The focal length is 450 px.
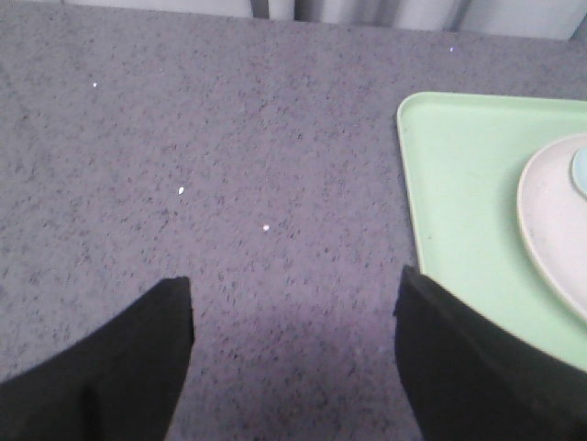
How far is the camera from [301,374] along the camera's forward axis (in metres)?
0.281

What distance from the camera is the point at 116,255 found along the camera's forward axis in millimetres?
315

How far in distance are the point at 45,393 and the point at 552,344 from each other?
0.321 meters

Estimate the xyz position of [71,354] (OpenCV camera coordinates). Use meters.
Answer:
(-0.038, 0.026, 0.077)

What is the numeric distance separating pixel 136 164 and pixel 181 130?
0.049 metres

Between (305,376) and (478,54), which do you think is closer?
(305,376)

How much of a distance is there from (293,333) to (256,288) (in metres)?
0.039

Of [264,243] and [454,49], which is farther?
[454,49]

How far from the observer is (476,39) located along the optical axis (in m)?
0.477

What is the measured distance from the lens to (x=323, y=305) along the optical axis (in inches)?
12.04

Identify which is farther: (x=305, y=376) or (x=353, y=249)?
(x=353, y=249)

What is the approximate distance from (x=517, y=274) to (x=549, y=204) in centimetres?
7.1

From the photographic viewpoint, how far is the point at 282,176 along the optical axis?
0.362m

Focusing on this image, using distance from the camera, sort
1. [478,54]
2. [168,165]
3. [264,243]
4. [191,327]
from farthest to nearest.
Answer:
[478,54], [168,165], [264,243], [191,327]

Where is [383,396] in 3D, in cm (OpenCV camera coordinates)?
(5.5, 12.0, 27.7)

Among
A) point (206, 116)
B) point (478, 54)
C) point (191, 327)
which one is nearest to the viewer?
point (191, 327)

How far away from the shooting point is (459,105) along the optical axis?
1.354ft

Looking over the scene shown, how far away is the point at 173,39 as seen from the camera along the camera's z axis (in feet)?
1.453

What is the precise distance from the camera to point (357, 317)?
303 mm

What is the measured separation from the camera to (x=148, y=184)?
1.145 ft

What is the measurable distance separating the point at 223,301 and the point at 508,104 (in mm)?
309

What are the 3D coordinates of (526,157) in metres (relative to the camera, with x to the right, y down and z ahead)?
(0.198, -0.036, 0.388)

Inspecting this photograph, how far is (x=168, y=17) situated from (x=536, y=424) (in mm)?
479
